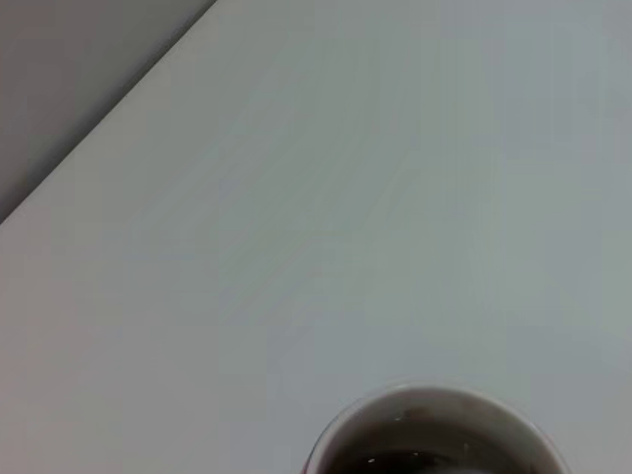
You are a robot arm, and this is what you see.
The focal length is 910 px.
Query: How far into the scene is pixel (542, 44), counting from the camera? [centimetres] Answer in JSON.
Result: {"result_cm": 53.3}
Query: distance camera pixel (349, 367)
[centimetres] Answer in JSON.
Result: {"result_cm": 38.9}
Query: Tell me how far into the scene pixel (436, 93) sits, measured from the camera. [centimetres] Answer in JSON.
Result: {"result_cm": 50.0}
